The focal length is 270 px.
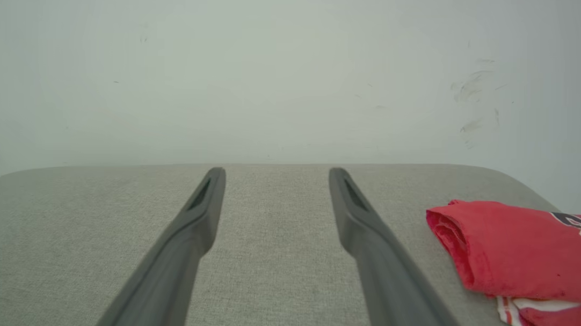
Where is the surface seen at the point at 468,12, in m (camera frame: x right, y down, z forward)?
(0.361, -0.306, 0.534)

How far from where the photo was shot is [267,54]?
59.5 centimetres

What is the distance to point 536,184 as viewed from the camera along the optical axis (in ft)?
2.20

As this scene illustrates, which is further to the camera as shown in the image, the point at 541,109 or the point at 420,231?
the point at 541,109

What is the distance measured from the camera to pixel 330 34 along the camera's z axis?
0.57 m

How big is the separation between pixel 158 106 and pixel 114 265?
48.9 cm

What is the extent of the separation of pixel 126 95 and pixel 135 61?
0.10m

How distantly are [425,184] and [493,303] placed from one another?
0.708 ft

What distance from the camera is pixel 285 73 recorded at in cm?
60.8

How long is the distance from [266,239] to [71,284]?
214mm

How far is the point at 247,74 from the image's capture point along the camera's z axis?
61.5cm

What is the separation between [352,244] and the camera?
84 mm

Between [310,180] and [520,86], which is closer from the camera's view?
[310,180]

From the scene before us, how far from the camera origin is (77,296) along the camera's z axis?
24.6 cm

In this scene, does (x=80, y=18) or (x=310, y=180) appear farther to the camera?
(x=80, y=18)

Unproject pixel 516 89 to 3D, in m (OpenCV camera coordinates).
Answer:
(0.496, -0.162, 0.585)

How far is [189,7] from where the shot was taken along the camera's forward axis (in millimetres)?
565

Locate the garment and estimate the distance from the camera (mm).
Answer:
(528, 251), 252 mm
